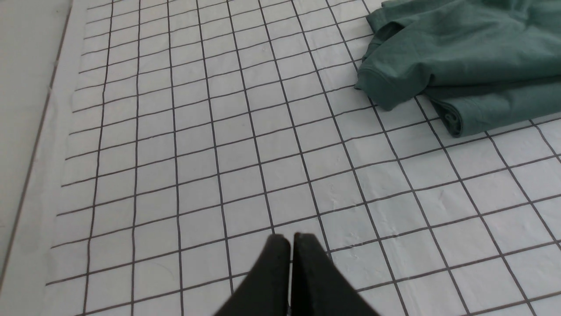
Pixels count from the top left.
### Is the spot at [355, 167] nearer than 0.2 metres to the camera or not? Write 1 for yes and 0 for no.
0

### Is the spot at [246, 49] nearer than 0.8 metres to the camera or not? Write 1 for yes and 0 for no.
1

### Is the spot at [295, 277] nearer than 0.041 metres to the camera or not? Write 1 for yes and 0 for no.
0

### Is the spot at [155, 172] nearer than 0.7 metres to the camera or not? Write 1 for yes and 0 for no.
1

